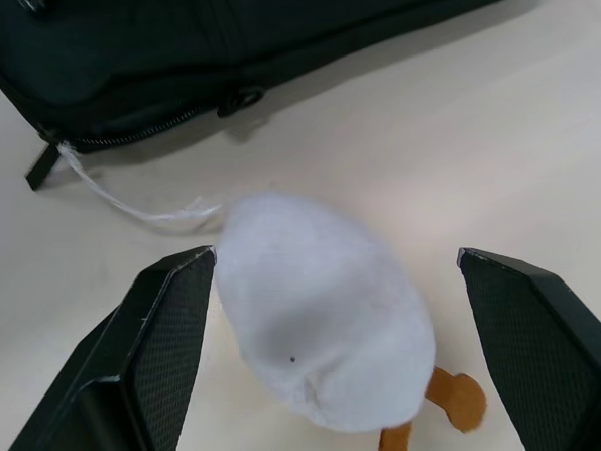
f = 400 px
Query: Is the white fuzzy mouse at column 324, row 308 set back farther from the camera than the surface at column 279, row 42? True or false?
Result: False
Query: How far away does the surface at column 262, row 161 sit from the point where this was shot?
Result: 6.2 inches
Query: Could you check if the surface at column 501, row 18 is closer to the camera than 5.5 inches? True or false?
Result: False
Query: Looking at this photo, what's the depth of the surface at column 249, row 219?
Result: 5.1 inches
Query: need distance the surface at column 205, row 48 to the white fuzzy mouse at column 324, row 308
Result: 4.1 inches
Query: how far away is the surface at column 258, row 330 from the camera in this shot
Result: 4.3 inches
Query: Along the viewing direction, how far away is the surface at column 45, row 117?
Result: 5.3 inches
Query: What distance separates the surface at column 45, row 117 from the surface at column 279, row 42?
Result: 3.5 inches
